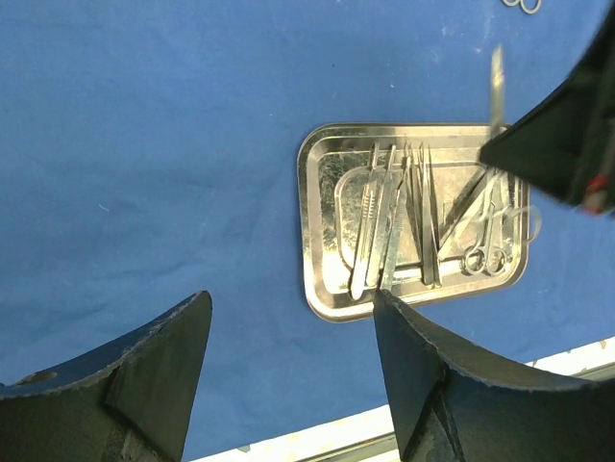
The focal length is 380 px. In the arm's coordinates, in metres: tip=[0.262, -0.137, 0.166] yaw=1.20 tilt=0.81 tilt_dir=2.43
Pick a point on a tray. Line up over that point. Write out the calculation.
Tray: pixel (333, 154)
Spot straight below the gripper: (235, 248)
Gap right in the image ≈ 0.081 m
Gap up in the image ≈ 0.076 m
Image right, in the arm's axes = (cos(yaw), sin(yaw)) = (cos(1.20), sin(1.20)) = (0.362, 0.932)
Image up, in the arm's axes = (-sin(yaw), cos(yaw)) = (-0.932, 0.362)
Move = gap right × image right + gap up × image up = 0.081 × (0.362, 0.932) + 0.076 × (-0.932, 0.362) = (-0.042, 0.103) m
New position = tip + move = (0.262, -0.137) + (-0.042, 0.103) = (0.220, -0.034) m
Distance to move = √((-0.042)² + 0.103²) = 0.111 m
Already lined up (within 0.02 m)? 0.111 ≥ 0.02, so no
